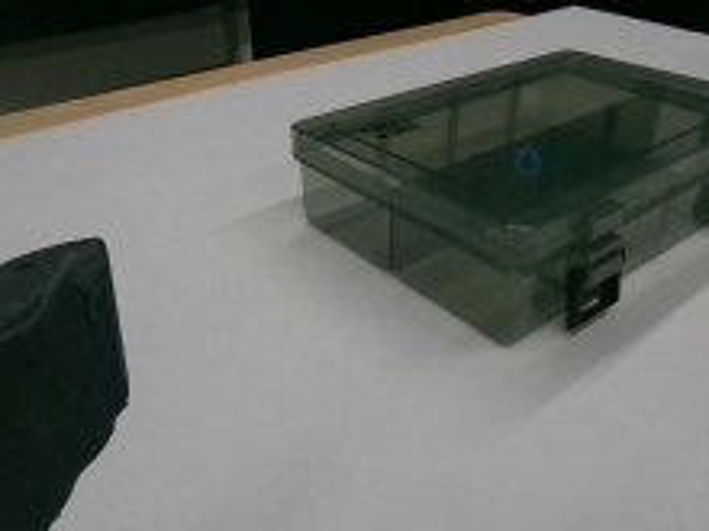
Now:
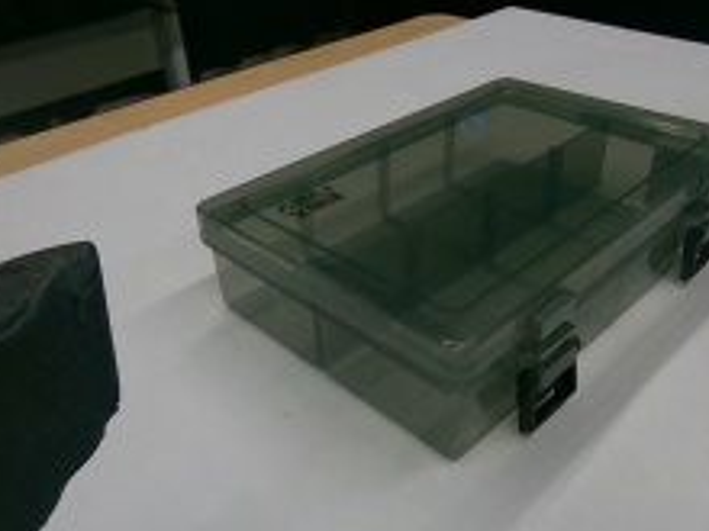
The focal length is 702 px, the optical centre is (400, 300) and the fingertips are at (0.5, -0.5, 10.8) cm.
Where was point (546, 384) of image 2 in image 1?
[594, 283]
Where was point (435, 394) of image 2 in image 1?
[496, 285]
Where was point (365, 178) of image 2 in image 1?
[438, 124]
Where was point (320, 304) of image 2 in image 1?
[397, 203]
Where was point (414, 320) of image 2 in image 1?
[479, 209]
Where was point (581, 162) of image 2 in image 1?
[635, 125]
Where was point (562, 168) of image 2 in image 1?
[617, 127]
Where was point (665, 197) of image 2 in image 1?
out of view
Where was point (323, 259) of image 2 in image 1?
[403, 167]
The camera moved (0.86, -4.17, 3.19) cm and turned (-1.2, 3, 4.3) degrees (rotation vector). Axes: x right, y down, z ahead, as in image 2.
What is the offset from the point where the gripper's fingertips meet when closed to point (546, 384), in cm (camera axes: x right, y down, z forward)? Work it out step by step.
Match in image 1: (594, 283)
Lens distortion: small
With the camera's turn undone = (594, 283) rotated by (1.2, -3, -4.3) degrees = (553, 256)
Disparity in y = 256 - 384 = -128 px
Pixels from centre = 256 - 300 = -44 px
Depth = (focal length · move down - pixels from centre · move ahead) / disparity = (702 · (-4.17) - (-44) · 3.19) / (-128) = (-2927.34 - (-140.36)) / (-128) = -2786.98 / (-128) = 21.8 cm
Right of the camera = (x - centre x) · depth / focal length = (546 - 400) · 21.8 / 702 = 4.5 cm
Down from the camera = (y - centre y) · depth / focal length = (384 - 300) · 21.8 / 702 = 2.6 cm
Offset = (right, down, depth) - fingertips = (4.5, 2.6, 21.8) - (0.5, -0.5, 10.8) = (4.0, 3.1, 11.0) cm
Would closing now pinch that exact spot? no
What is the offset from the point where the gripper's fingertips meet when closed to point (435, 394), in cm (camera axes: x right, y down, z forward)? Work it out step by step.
Match in image 1: (496, 285)
Lens distortion: small
With the camera's turn undone = (496, 285) rotated by (1.2, -3, -4.3) degrees = (457, 265)
Disparity in y = 265 - 394 = -129 px
Pixels from centre = 265 - 300 = -35 px
Depth = (focal length · move down - pixels from centre · move ahead) / disparity = (702 · (-4.17) - (-35) · 3.19) / (-129) = (-2927.34 - (-111.65)) / (-129) = -2815.69 / (-129) = 21.8 cm
Right of the camera = (x - centre x) · depth / focal length = (435 - 400) · 21.8 / 702 = 1.1 cm
Down from the camera = (y - centre y) · depth / focal length = (394 - 300) · 21.8 / 702 = 2.9 cm
Offset = (right, down, depth) - fingertips = (1.1, 2.9, 21.8) - (0.5, -0.5, 10.8) = (0.6, 3.4, 11.0) cm
Would closing now pinch that exact spot? no
